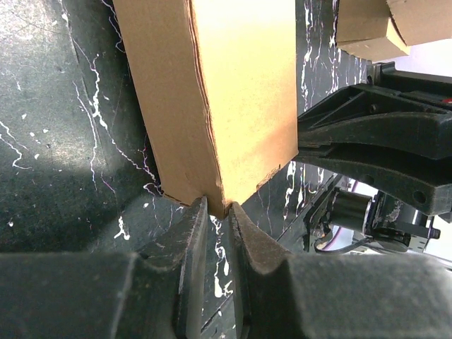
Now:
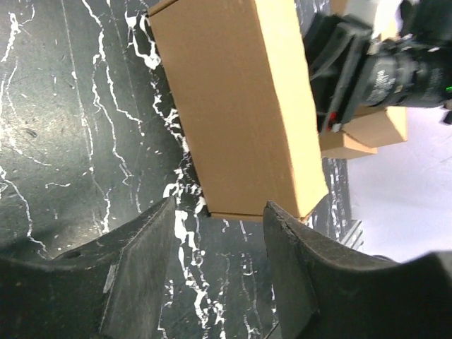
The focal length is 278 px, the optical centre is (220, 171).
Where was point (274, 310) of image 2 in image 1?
[285, 217]
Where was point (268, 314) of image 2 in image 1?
[279, 221]
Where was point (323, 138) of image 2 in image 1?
[361, 25]
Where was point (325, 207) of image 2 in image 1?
hidden
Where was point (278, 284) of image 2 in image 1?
on the gripper
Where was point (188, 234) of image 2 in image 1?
hidden
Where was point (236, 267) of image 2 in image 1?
hidden
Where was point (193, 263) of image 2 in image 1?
hidden
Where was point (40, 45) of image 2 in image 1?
out of view
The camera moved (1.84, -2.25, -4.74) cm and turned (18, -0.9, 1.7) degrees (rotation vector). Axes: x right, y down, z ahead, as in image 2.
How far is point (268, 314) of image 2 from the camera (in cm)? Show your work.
Match in image 1: (279, 221)
Lens distortion: small
Without the rotation = (279, 221) rotated by (-18, 0.9, -1.7) degrees = (294, 318)
Disparity in x = 294 - 268 = 26 px
Pixels from centre = 294 - 220 = 74 px
Depth = (focal length * move right - pixels from centre * move ahead) / disparity = (278 * 1.84 - 74 * (-4.74)) / 26 = (511.52 - (-350.76)) / 26 = 862.28 / 26 = 33.2 cm
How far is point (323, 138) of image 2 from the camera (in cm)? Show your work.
Match in image 1: (361, 25)
Lens distortion: small
Without the rotation = (361, 25) rotated by (-18, 0.9, -1.7) degrees = (349, 119)
Disparity in x = 349 - 323 = 26 px
Pixels from centre = 349 - 220 = 129 px
Depth = (focal length * move right - pixels from centre * move ahead) / disparity = (278 * 1.84 - 129 * (-4.74)) / 26 = (511.52 - (-611.46)) / 26 = 1122.98 / 26 = 43.2 cm
